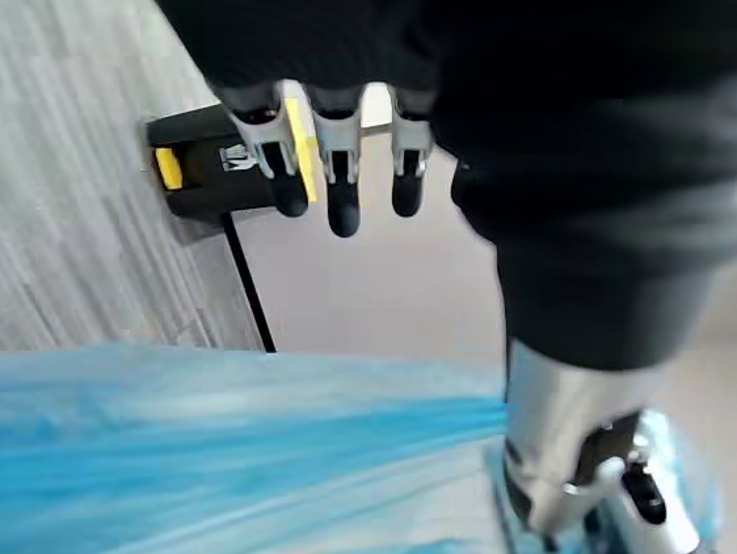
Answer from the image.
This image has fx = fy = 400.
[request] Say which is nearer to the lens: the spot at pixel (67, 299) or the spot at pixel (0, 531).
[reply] the spot at pixel (0, 531)
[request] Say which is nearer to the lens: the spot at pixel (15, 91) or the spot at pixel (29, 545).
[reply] the spot at pixel (29, 545)
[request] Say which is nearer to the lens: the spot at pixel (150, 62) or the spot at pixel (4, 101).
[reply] the spot at pixel (4, 101)
